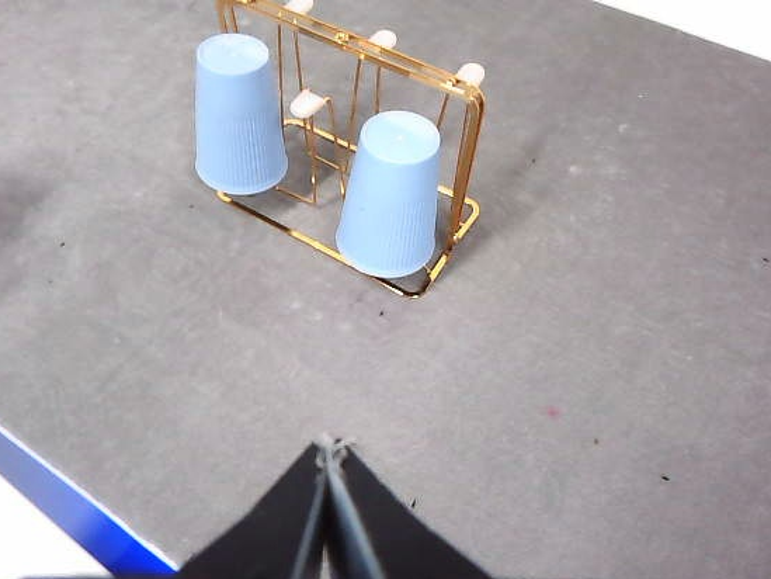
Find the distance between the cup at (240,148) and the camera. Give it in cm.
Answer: 49.4
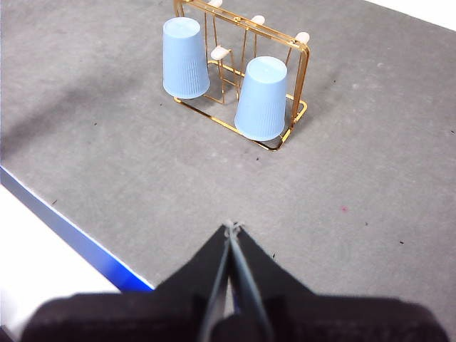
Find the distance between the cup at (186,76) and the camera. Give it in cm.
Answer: 49.6
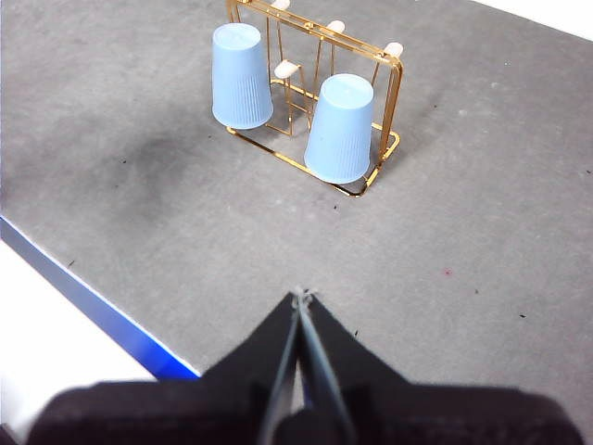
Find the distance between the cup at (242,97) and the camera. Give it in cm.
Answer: 49.4
